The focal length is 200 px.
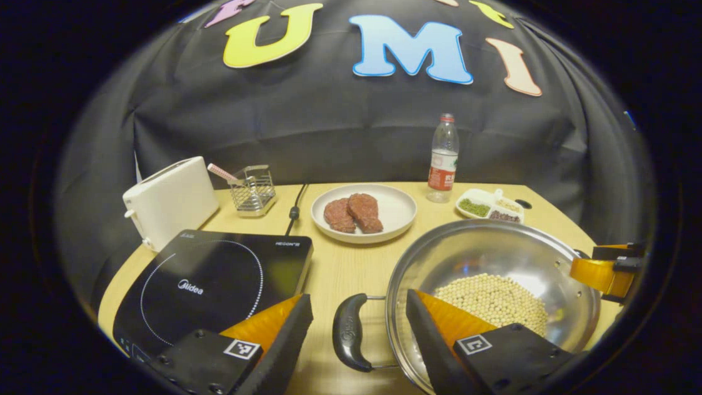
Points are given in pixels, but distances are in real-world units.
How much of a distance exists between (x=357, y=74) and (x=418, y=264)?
54.0cm

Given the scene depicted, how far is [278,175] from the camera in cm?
60.4

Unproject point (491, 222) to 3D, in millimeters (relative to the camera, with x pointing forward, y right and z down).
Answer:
(236, 203, 37)

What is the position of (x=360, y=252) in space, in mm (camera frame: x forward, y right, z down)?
(323, 16, 105)

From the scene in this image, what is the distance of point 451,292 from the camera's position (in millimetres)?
212

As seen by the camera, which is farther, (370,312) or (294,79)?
(294,79)

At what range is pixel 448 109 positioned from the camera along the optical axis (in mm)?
481

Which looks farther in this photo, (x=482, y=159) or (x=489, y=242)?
(x=482, y=159)

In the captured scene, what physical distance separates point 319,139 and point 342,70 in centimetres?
24.4

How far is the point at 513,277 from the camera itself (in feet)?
0.67

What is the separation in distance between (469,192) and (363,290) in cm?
40.7

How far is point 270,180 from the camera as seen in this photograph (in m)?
0.49

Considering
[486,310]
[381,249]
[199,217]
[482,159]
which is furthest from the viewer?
[482,159]

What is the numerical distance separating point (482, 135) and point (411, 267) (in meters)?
0.55

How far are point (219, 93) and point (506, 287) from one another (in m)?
0.87

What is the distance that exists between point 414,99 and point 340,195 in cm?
37.0

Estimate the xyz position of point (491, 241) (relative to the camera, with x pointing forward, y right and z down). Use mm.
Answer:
(234, 207, 69)

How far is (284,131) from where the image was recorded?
0.54 m

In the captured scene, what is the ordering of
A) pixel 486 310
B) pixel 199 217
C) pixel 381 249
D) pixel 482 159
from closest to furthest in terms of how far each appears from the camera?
pixel 486 310, pixel 381 249, pixel 199 217, pixel 482 159

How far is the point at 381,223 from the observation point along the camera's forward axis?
36.3 centimetres

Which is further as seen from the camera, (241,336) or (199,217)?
(199,217)

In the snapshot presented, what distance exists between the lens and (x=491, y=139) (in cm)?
49.1

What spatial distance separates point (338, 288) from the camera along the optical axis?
0.26 meters
